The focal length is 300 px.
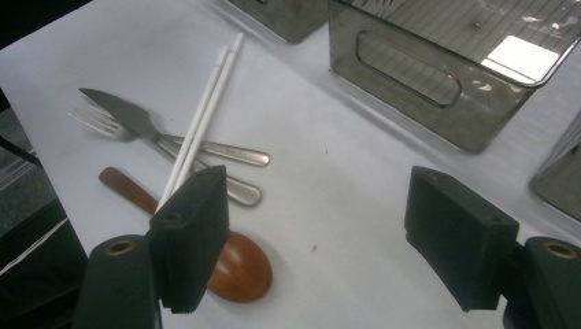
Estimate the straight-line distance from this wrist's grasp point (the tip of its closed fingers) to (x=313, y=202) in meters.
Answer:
0.116

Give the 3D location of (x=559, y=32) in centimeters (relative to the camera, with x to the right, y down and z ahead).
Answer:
(24.2, -11.9, 26.7)

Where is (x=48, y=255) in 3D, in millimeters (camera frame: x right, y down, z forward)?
(-247, 93, 302)

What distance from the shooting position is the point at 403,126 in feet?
0.804

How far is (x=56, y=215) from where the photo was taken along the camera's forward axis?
0.372 meters

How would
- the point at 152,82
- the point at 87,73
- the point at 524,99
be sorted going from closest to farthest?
the point at 524,99, the point at 152,82, the point at 87,73

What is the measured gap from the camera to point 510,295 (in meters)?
0.066

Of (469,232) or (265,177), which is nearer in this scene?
(469,232)

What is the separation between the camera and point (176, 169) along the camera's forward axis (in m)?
0.246

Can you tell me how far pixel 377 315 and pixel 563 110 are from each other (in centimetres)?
21.7

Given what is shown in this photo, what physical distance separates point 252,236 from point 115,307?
0.566 feet

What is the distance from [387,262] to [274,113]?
6.09 inches

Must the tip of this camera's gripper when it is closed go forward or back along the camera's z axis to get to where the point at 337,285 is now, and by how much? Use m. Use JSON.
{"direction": "forward", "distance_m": 0.084}

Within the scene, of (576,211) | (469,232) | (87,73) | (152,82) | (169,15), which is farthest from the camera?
(169,15)

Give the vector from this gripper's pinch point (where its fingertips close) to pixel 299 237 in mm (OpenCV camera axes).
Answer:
(-2, 46, 102)

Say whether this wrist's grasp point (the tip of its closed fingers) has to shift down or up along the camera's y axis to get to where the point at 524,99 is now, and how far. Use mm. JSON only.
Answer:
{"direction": "up", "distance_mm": 44}

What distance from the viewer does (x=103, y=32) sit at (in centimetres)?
36.3

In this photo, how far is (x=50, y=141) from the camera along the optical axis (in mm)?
292

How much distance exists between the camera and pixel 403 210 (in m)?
0.214

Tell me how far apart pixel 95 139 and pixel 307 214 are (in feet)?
0.719

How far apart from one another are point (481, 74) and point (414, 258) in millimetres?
121

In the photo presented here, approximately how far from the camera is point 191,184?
87mm

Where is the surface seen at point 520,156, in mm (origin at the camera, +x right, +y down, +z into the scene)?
(171, -6, 220)

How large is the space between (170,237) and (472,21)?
33.8 centimetres

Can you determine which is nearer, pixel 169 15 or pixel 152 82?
pixel 152 82

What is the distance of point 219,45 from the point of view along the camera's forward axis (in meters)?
0.324

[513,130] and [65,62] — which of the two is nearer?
[513,130]
